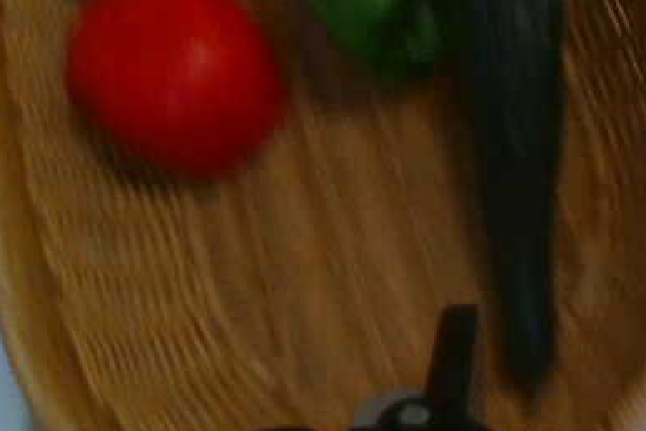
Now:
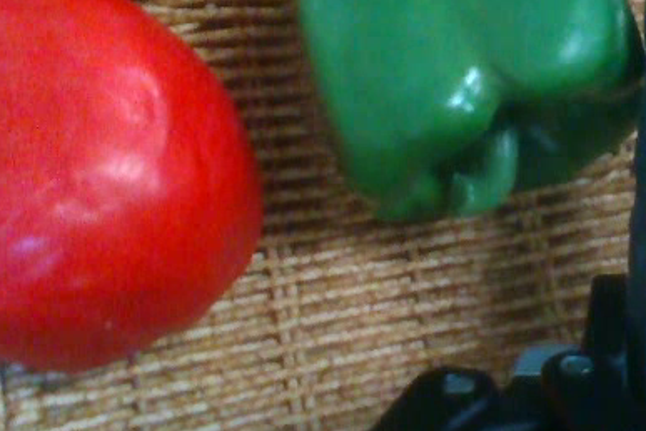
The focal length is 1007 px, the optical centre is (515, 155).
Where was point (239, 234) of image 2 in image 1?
[271, 87]
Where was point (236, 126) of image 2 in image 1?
[260, 32]
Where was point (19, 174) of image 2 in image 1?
[152, 62]
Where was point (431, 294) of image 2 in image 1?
[396, 118]
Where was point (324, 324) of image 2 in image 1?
[339, 143]
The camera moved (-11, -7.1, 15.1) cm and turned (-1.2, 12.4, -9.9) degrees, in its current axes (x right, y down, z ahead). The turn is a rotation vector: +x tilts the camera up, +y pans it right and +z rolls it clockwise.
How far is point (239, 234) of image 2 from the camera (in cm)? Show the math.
In image 1: (271, 87)
Lens distortion: small
With the camera's turn undone = (271, 87) rotated by (1.2, -12.4, 9.9) degrees = (43, -5)
Parallax in y = -5 − 234 = -239 px
Pixels from centre = -5 − 155 = -160 px
Depth = (focal length × move down − pixels from centre × move ahead) ÷ parallax = (1007 × (-7.1) − (-160) × 15.1) ÷ (-239) = (-7149.7 − (-2416)) ÷ (-239) = -4733.7 ÷ (-239) = 19.8 cm
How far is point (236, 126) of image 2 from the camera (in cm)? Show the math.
In image 1: (260, 32)
Lens distortion: small
With the camera's turn undone = (260, 32) rotated by (1.2, -12.4, 9.9) degrees = (40, -66)
Parallax in x = 40 − 236 = -196 px
Pixels from centre = 40 − 515 = -475 px
Depth = (focal length × move right − pixels from centre × move ahead) ÷ parallax = (1007 × (-11) − (-475) × 15.1) ÷ (-196) = (-11077 − (-7172.5)) ÷ (-196) = -3904.5 ÷ (-196) = 19.9 cm
